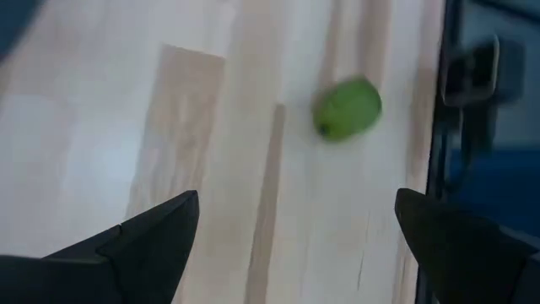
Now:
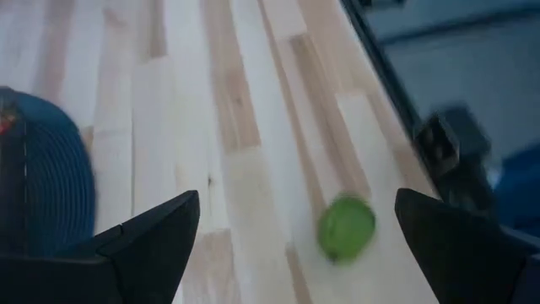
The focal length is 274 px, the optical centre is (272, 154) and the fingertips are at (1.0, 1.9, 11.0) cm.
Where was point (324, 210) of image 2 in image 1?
[329, 84]
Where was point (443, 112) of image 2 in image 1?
[502, 41]
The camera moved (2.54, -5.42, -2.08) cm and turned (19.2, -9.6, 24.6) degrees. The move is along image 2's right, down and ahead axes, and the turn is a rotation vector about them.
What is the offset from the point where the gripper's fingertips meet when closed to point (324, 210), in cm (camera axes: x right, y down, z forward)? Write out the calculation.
Match in image 1: (329, 84)
Lens distortion: small
With the camera's turn undone = (329, 84) rotated by (-19.2, 9.6, -24.6) degrees = (359, 147)
Parallax in y = 147 - 210 = -63 px
Pixels from centre = 147 - 154 = -7 px
Depth = (focal length · move down - pixels from centre · move ahead) / parallax = (274 · (-5.42) - (-7) · (-2.08)) / (-63) = (-1485.08 - 14.56) / (-63) = -1499.64 / (-63) = 23.8 cm
Right of the camera = (x - centre x) · depth / focal length = (324 - 272) · 23.8 / 274 = 4.5 cm
Down from the camera = (y - centre y) · depth / focal length = (210 - 154) · 23.8 / 274 = 4.9 cm
Offset = (right, down, depth) - fingertips = (4.5, 4.9, 23.8) - (1.0, 1.9, 11.0) = (3.5, 3.0, 12.8) cm
Would the fingertips close on that exact spot? no
